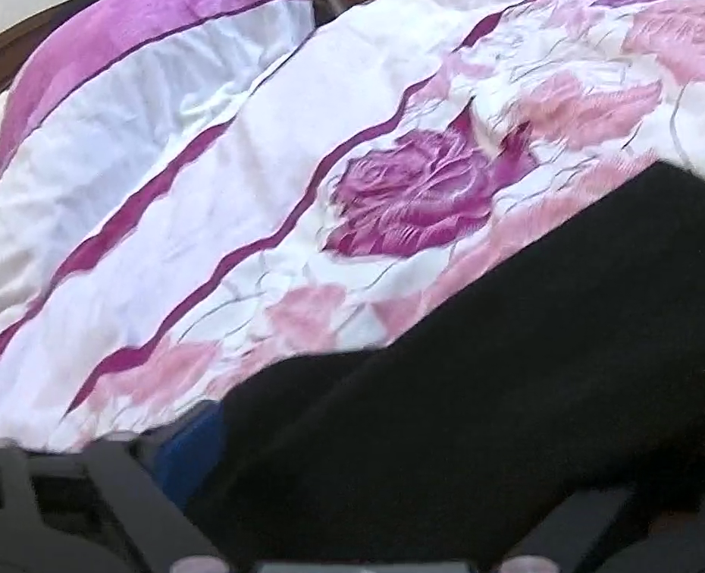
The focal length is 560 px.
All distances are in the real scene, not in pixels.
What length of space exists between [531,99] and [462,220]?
8.7 centimetres

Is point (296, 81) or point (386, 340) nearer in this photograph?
point (386, 340)

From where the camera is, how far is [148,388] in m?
0.249

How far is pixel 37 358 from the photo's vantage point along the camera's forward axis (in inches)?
13.78

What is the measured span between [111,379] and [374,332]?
14.7cm

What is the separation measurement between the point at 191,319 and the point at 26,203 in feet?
1.687

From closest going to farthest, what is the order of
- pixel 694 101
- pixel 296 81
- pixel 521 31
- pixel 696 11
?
pixel 694 101 → pixel 696 11 → pixel 521 31 → pixel 296 81

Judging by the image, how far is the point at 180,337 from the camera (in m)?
0.271

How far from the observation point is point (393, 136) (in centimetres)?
32.4

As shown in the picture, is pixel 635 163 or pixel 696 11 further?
pixel 696 11

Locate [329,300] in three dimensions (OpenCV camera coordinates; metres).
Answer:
(-0.010, 0.006, 0.235)

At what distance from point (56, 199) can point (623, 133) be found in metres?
0.668

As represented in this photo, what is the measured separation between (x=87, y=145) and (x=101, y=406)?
0.558m

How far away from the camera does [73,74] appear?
0.728m

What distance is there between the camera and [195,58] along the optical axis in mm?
780

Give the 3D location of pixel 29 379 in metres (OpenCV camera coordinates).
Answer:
(-0.219, 0.063, 0.334)

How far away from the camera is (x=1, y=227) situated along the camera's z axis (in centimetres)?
62.5

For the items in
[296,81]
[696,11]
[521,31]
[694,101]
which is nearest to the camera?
[694,101]

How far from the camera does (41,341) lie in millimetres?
368

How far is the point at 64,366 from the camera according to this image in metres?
0.313

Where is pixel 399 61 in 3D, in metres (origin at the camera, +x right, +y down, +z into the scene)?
(0.036, -0.174, 0.412)

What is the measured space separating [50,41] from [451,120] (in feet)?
3.229

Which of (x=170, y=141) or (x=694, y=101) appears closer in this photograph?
(x=694, y=101)
